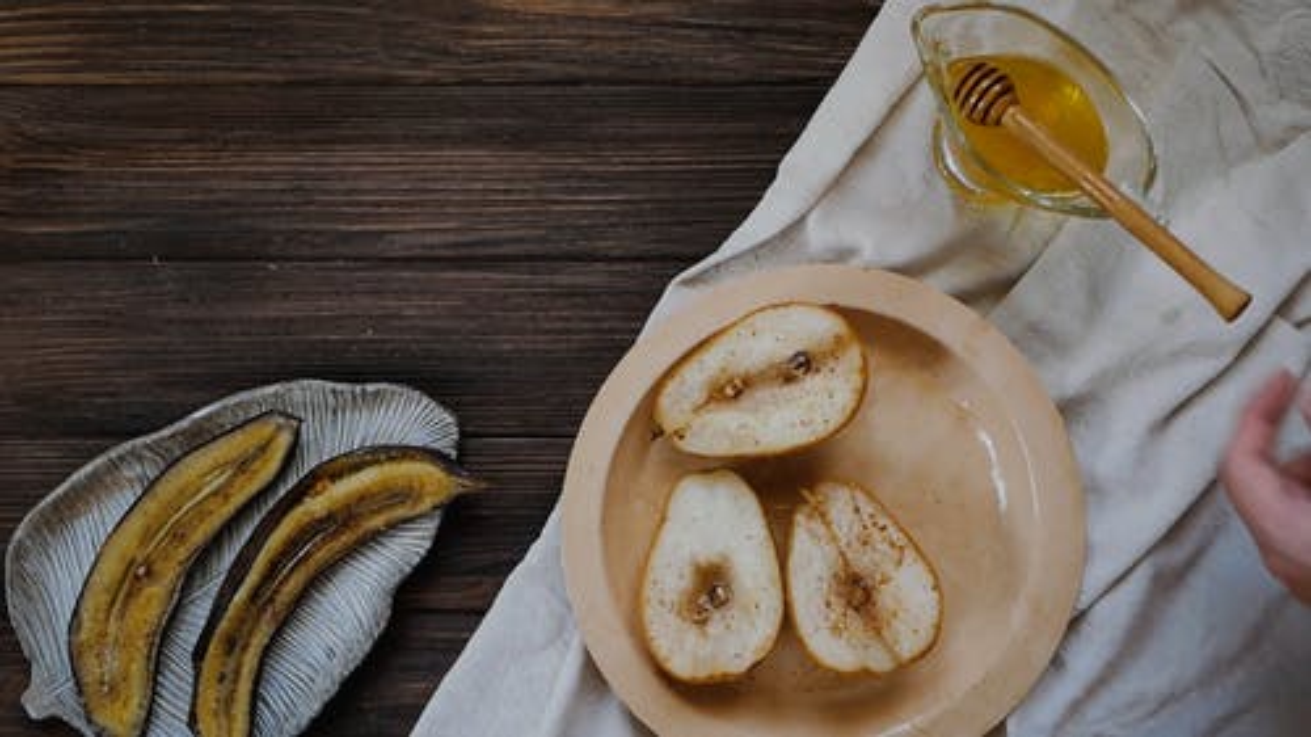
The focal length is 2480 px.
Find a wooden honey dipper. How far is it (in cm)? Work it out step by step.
Location: (1010, 116)
Opposite edges: (963, 74), (1241, 310)
Apparent span = √((1241 − 963)² + (310 − 74)²) = 365 px
Physical span ≈ 15.9 cm
Depth = focal length × physical span / apparent span = 2480 × 15.9 / 365 = 108.0 cm
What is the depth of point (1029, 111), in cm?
111.5
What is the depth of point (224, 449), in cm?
111.5
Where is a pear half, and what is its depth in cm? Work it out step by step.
Location: (711, 580)
Opposite edges: (706, 680), (719, 470)
Apparent span = √((719 − 706)² + (680 − 470)²) = 210 px
Physical span ≈ 9.1 cm
Depth = focal length × physical span / apparent span = 2480 × 9.1 / 210 = 107.5 cm
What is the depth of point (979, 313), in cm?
112.3
